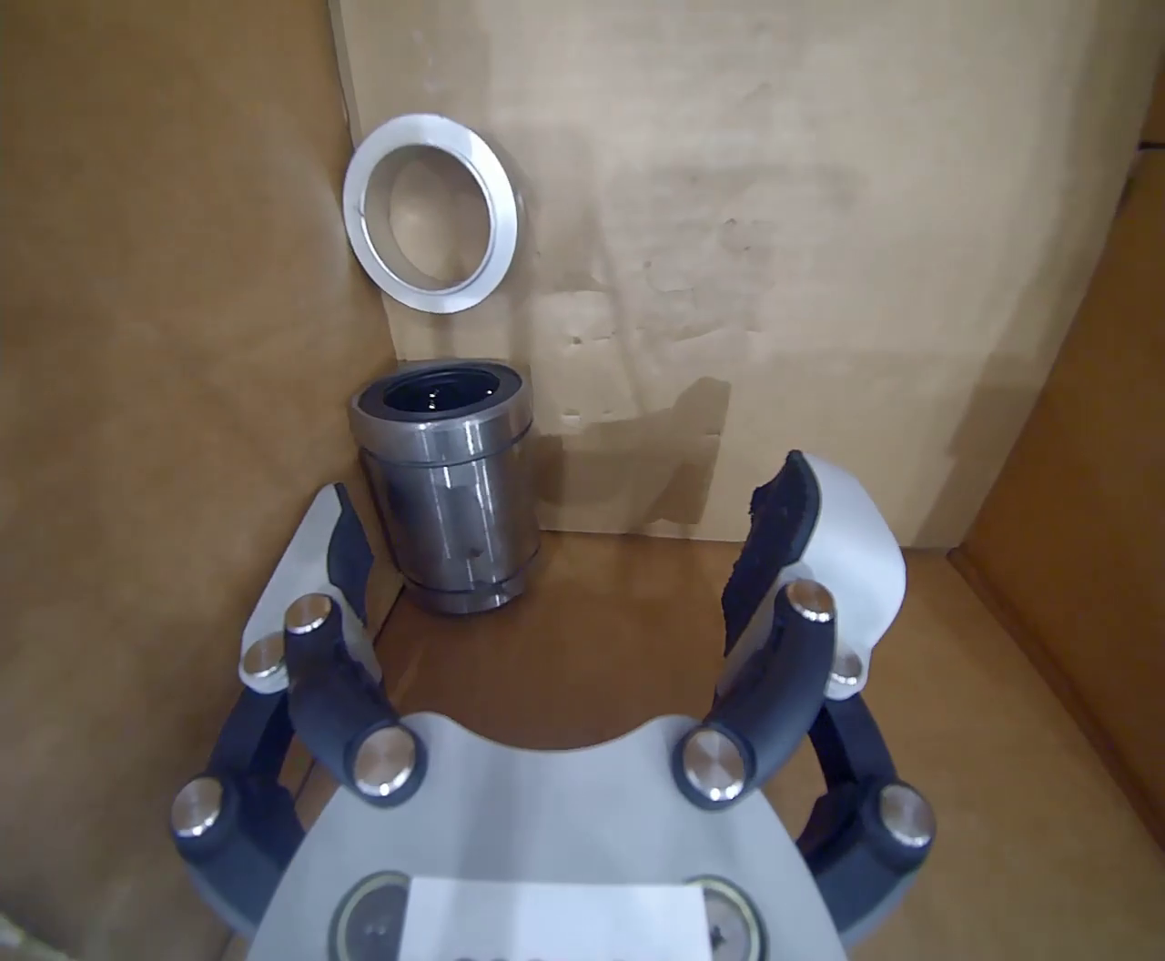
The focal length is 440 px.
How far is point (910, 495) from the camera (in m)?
0.151
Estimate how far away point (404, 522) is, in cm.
12.6
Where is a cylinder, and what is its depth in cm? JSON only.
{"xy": [442, 431], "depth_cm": 10.9}
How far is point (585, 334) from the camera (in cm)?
13.8
